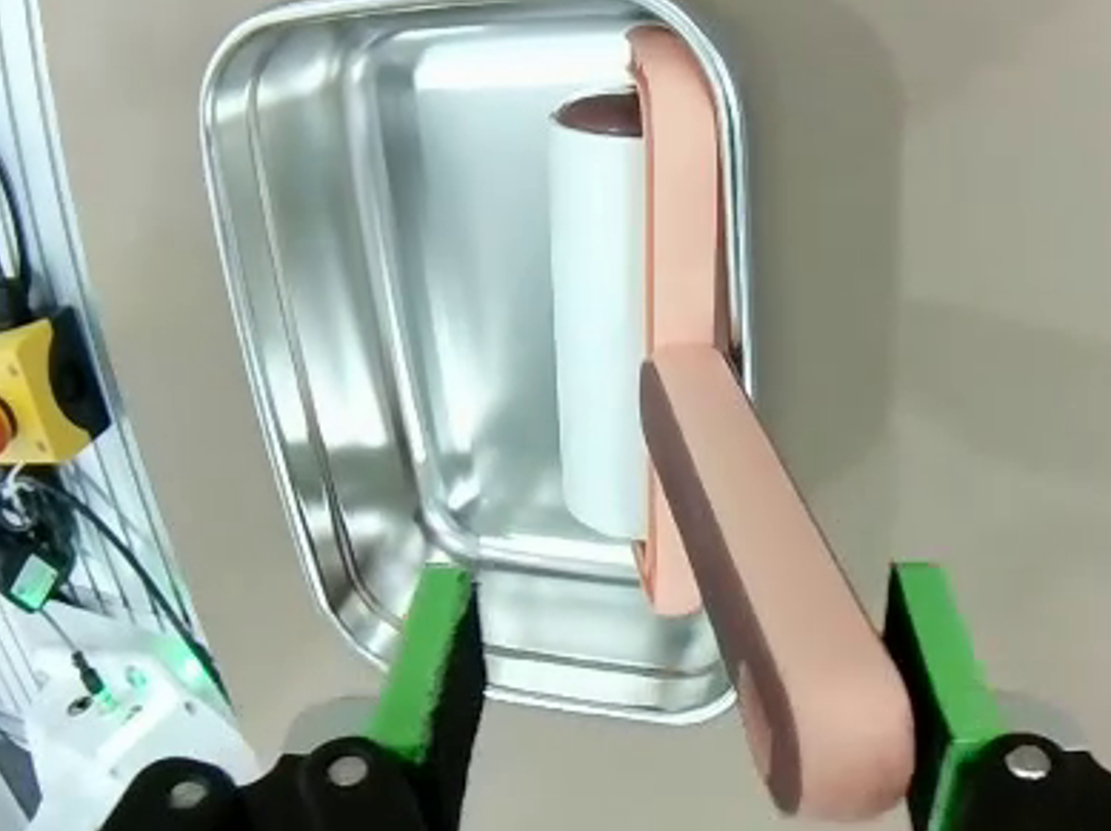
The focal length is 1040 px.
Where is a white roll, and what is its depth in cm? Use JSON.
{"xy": [595, 138], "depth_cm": 21.4}
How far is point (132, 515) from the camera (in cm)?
59.1
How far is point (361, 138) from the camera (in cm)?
26.9
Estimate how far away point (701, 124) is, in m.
0.200
